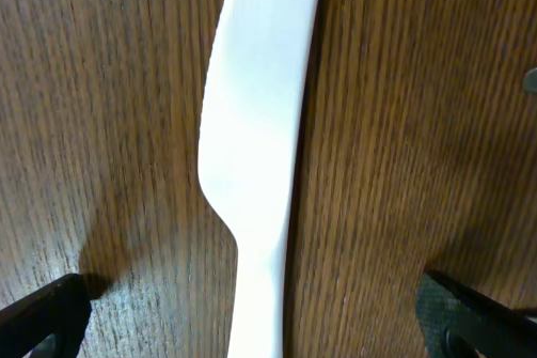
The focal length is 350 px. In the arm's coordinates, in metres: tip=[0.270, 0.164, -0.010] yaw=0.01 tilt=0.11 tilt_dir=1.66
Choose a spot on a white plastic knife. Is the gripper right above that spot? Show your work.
White plastic knife: at (262, 41)
Where the gripper would land: (251, 291)
Gap right in the picture: about 0.002 m
Gap up in the picture: about 0.065 m
Picture right, in the arm's axes = (cos(yaw), sin(yaw)) = (cos(0.01), sin(0.01)) = (1.000, 0.010)
Picture up, in the arm's axes = (-sin(yaw), cos(yaw)) = (-0.010, 1.000)
Move = gap right * picture right + gap up * picture up = 0.002 * (1.000, 0.010) + 0.065 * (-0.010, 1.000) = (0.001, 0.065) m
Target = tip + move = (0.270, 0.164) + (0.001, 0.065) = (0.271, 0.229) m
Length of the move = sqrt(0.001^2 + 0.065^2) = 0.065 m
Lined up (within 0.02 m)? 0.065 >= 0.02, so no
